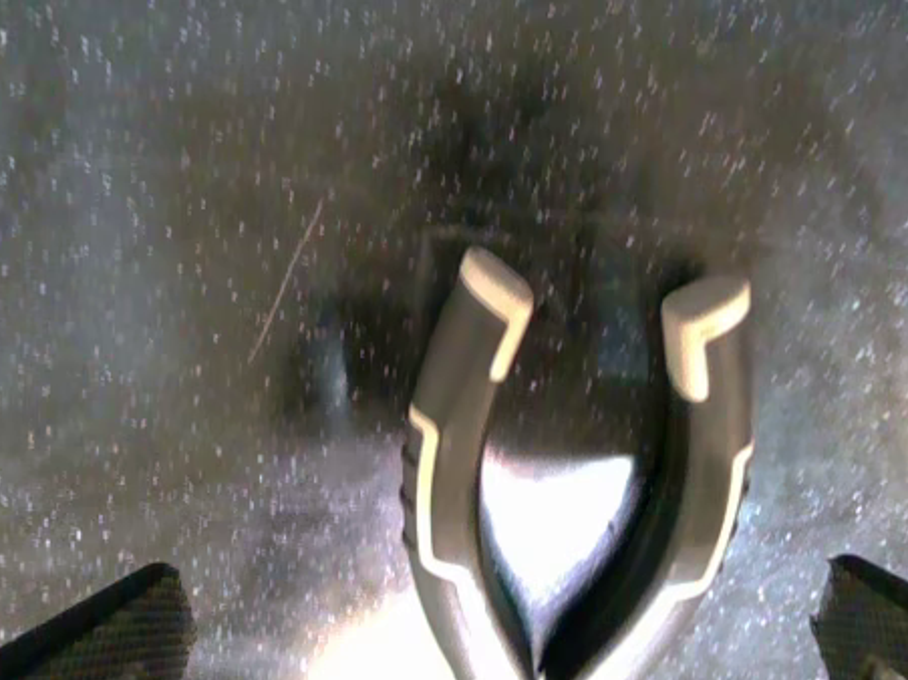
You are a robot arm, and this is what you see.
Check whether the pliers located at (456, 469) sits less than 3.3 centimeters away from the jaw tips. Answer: Yep.
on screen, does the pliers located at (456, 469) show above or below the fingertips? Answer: Above.
